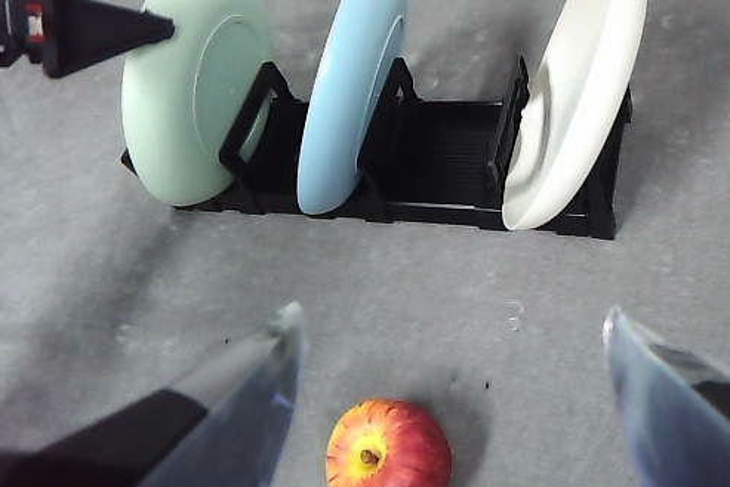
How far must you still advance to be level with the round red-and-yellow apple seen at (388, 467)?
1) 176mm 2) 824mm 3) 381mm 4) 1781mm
1) 176mm
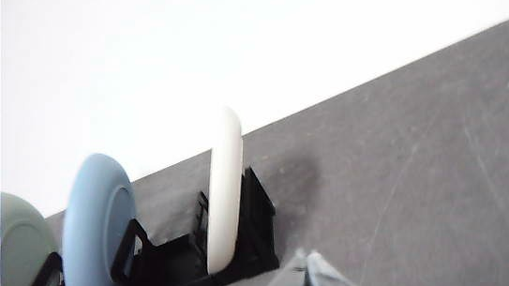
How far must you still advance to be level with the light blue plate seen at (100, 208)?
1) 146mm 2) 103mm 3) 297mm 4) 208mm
3) 297mm
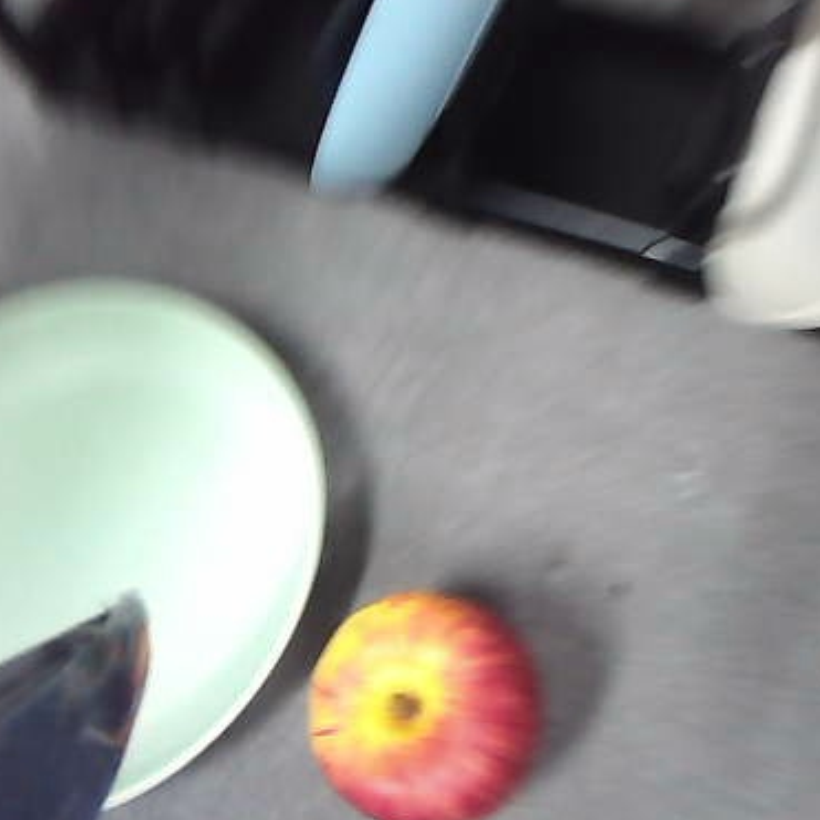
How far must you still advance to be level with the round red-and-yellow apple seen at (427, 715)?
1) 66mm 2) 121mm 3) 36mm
2) 121mm
